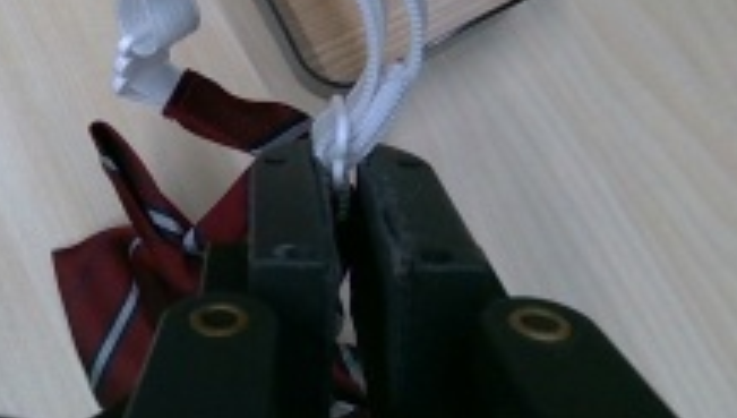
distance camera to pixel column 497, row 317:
7 centimeters
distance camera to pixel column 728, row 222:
31 centimeters
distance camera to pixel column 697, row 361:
30 centimeters
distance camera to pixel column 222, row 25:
28 centimeters
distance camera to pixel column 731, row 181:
31 centimeters
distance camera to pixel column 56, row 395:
26 centimeters
